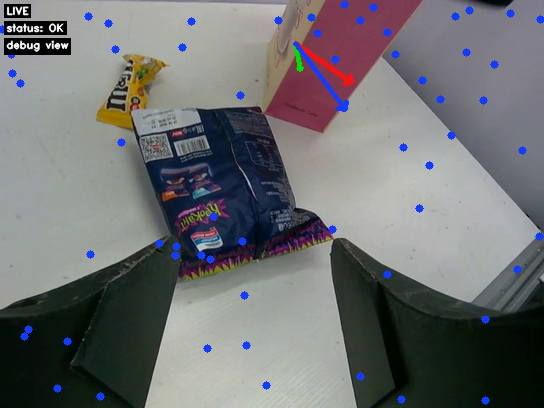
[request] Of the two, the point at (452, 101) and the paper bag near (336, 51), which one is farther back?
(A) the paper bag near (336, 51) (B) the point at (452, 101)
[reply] (B)
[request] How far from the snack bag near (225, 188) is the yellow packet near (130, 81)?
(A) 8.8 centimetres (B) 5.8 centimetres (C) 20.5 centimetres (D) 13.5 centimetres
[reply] (C)
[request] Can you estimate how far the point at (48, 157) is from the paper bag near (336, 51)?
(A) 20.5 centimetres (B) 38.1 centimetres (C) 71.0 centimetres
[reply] (B)
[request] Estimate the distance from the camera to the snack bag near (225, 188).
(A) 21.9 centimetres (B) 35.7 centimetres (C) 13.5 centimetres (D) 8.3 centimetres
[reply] (B)
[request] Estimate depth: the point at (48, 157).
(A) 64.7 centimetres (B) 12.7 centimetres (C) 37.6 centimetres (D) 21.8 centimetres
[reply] (C)
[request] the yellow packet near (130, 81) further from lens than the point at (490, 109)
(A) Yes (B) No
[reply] (B)
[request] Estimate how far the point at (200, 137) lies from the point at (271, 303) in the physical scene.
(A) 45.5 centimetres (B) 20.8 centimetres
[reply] (B)
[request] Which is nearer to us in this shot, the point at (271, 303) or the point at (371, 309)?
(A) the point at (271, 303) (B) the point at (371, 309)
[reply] (B)
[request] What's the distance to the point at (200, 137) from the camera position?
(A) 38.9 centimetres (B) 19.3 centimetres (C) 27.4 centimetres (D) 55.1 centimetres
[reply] (A)
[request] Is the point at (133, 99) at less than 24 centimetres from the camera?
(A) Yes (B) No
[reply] (B)
